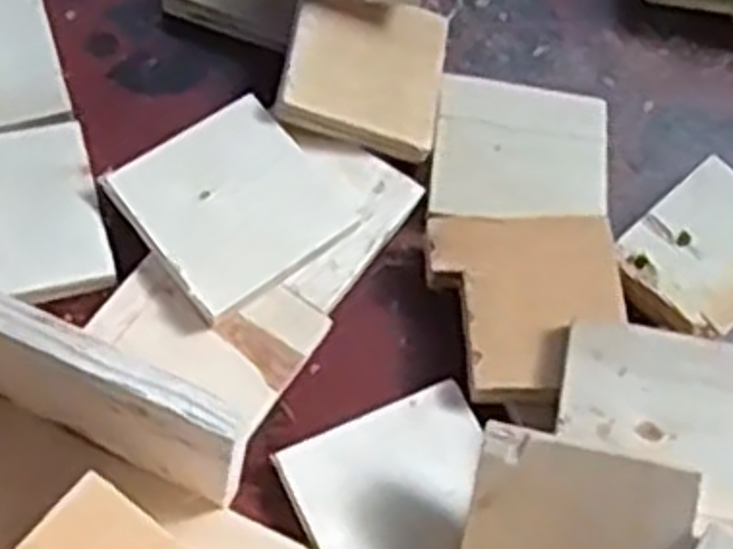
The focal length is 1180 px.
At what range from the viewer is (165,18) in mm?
632

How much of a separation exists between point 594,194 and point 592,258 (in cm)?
4.8

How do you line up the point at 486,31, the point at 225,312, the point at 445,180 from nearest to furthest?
1. the point at 225,312
2. the point at 445,180
3. the point at 486,31

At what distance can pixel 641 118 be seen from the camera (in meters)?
0.648

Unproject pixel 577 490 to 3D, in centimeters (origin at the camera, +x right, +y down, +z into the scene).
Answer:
(8.4, 8.6, 48.5)

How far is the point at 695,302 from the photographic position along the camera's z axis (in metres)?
0.576

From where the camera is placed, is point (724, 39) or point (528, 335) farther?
point (724, 39)

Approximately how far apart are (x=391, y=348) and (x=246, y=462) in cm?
8.9

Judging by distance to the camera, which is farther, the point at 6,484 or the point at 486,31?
the point at 486,31

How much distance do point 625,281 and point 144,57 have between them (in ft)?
0.900

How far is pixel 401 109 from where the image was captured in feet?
1.979

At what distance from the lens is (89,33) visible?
621 mm

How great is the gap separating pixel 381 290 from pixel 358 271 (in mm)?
15

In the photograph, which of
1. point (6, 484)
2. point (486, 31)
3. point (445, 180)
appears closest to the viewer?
point (6, 484)

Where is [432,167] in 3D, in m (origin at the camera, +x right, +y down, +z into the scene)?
(0.034, -0.055, 0.603)

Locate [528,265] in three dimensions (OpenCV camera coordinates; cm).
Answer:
(7.7, -0.4, 56.4)

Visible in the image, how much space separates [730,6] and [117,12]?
0.341 meters

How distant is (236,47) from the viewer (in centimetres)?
62.4

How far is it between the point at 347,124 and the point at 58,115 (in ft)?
0.475

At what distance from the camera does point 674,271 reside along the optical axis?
0.581m

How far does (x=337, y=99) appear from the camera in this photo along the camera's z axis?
0.594 meters

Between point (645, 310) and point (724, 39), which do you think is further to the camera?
point (724, 39)

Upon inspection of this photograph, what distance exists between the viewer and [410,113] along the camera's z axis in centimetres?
60.5
